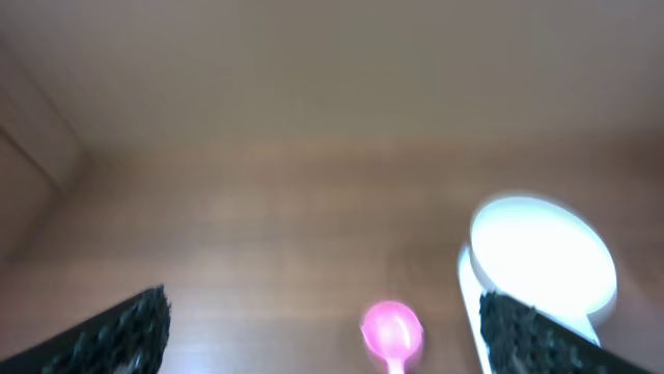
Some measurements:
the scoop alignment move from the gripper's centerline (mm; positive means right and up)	[+82, -303]
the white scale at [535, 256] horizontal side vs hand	right
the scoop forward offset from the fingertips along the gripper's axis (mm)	254
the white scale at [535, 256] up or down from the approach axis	down
